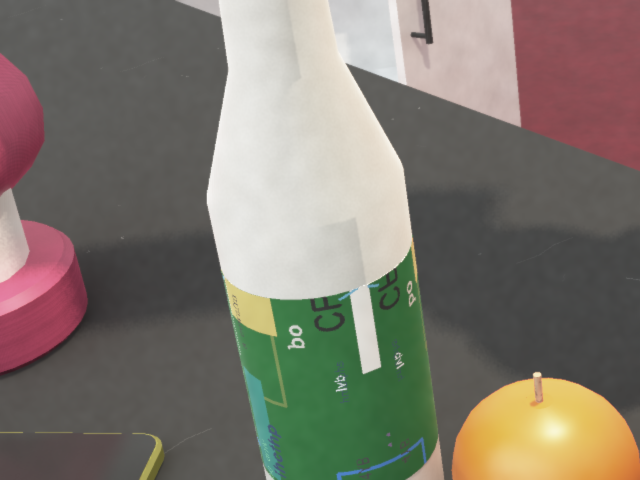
Prompt: Which is the far one, the point at (507, 417) or the point at (91, 353)?
Response: The point at (91, 353)

Prompt: Please give distance of the point at (91, 353) from the point at (419, 299). No need to be exact.
Response: Around 23 cm

Prompt: The point at (207, 164) closer than 40 cm to the lens?
Response: No

Prompt: Relative to the camera, is the point at (35, 471) nearer than the point at (635, 156)?
Response: Yes

